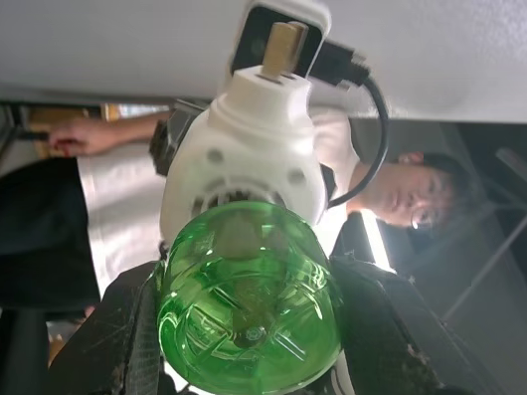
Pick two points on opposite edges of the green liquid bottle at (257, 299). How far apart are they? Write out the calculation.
True size ~ 4.0 cm
Edge pixels: (160, 304), (337, 296)
Apparent size = sqrt((337 - 160)**2 + (304 - 296)**2) = 177 px
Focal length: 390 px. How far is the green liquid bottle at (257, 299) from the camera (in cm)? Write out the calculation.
Distance = focal length * true size / apparent size = 390 * 4.0 / 177 = 8.8 cm
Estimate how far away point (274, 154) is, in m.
0.12
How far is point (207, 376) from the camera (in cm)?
9.3
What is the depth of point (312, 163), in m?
0.12
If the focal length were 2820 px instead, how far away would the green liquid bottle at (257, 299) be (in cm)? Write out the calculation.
Distance = focal length * true size / apparent size = 2820 * 4.0 / 177 = 63.7 cm
